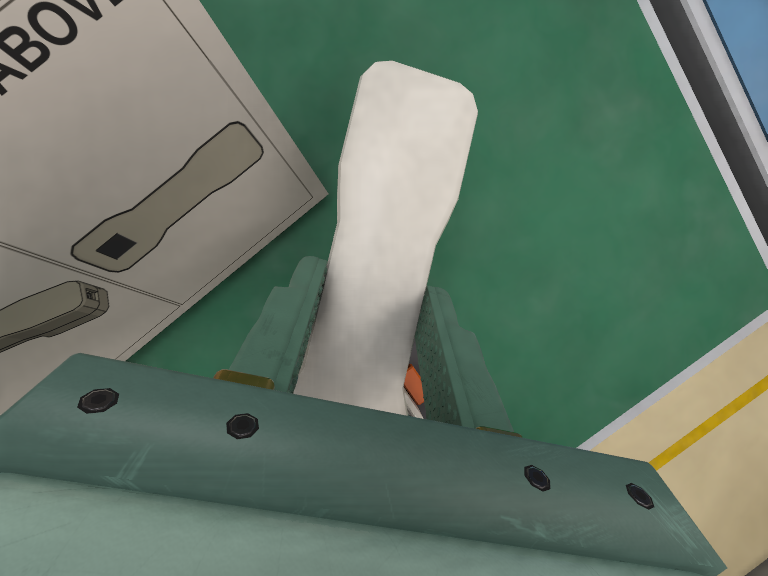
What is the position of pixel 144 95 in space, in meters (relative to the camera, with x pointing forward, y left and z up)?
(0.124, 0.083, 0.066)

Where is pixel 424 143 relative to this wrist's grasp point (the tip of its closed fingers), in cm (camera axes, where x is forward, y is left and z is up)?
(-0.6, -2.2, 6.1)

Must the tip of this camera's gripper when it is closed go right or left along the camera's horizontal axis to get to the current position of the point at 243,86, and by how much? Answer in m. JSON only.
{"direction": "left", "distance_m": 0.051}

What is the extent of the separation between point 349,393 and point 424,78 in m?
0.13

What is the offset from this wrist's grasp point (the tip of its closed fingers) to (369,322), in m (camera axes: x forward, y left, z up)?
(-0.011, 0.001, -0.012)

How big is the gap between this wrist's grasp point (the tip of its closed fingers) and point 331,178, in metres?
0.10

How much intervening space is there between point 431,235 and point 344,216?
0.118 feet

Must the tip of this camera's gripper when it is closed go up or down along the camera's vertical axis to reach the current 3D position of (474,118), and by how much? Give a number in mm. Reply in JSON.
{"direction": "up", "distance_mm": 73}

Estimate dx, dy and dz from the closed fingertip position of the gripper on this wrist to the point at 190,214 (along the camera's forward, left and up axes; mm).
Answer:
(17, 86, 37)

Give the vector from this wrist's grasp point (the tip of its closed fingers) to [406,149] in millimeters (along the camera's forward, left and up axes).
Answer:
(-7, -14, 58)

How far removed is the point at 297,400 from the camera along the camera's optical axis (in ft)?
0.20

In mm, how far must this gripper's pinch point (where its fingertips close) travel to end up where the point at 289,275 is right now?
93

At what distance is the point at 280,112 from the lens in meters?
0.22

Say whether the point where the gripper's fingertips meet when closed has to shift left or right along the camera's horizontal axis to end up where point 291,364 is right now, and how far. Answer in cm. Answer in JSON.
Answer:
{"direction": "left", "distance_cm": 1.8}

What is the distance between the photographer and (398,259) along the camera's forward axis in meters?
0.14

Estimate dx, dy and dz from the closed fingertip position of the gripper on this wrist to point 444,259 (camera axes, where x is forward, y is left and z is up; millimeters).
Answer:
(85, -45, 21)

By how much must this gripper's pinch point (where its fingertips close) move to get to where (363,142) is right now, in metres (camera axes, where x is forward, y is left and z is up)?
(-0.010, 0.003, 0.060)

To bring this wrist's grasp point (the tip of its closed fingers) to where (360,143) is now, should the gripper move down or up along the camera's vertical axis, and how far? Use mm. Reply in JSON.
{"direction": "up", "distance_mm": 59}

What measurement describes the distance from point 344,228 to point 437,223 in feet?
0.12

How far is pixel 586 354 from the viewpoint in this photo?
0.838 ft
